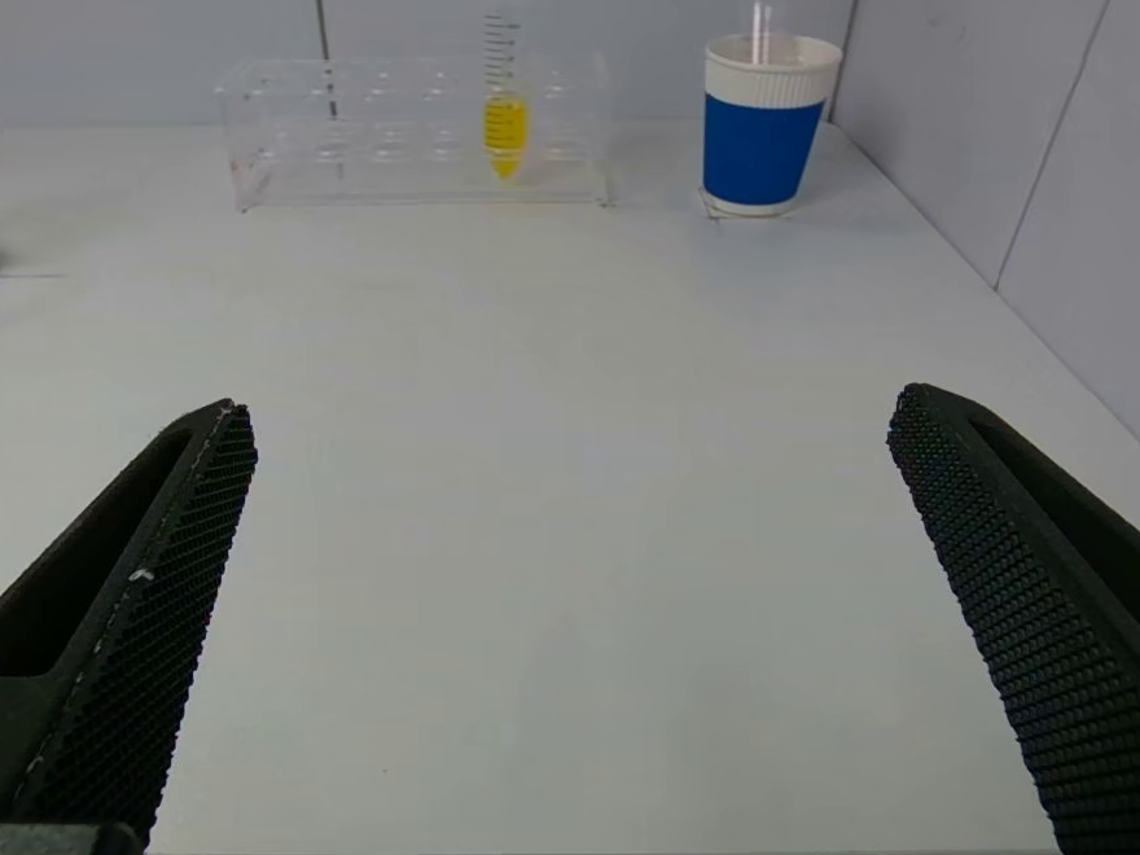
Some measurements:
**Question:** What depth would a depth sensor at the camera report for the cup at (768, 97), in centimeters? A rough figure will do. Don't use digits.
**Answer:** Forty-seven centimetres.

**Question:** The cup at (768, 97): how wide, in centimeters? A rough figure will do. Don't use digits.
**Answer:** Six centimetres.

